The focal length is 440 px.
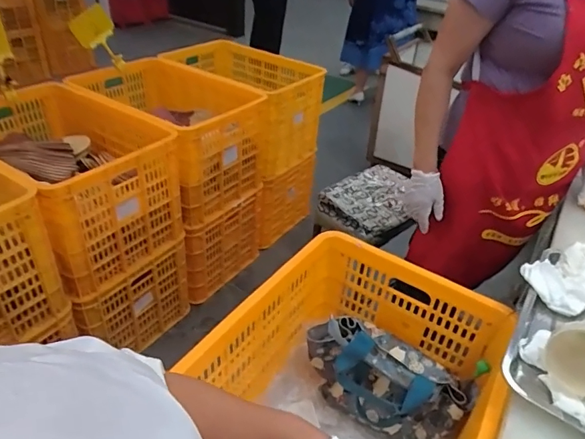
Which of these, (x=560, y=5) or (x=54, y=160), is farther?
(x=54, y=160)

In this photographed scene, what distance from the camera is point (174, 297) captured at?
1.604m

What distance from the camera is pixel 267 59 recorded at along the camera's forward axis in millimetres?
2074

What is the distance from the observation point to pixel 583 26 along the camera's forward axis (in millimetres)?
840

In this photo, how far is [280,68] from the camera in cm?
206.6

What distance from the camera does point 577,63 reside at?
858mm

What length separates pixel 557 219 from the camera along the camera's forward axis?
43.48 inches

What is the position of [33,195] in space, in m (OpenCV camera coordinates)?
(-0.575, -0.054, 0.991)

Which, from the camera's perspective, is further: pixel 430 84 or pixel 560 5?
pixel 430 84

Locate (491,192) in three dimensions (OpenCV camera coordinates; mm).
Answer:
(477, -65, 1054)

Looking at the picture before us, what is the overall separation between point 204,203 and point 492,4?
1.029 meters

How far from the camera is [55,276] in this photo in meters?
1.144

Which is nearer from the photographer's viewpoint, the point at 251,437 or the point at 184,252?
the point at 251,437

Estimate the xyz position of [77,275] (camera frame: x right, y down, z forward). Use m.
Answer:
(-0.577, 0.150, 1.191)

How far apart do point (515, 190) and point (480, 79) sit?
0.892ft

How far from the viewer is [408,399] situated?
0.843 metres

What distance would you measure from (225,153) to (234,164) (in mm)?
80

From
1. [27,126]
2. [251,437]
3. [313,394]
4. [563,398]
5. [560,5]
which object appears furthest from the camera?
[27,126]

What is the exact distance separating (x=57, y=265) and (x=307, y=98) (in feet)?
3.865

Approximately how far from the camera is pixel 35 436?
0.207m

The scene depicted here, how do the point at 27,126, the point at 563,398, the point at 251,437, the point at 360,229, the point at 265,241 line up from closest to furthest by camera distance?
1. the point at 251,437
2. the point at 563,398
3. the point at 360,229
4. the point at 27,126
5. the point at 265,241

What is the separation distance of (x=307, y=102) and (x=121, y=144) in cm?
80.5

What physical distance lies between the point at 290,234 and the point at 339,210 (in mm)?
736
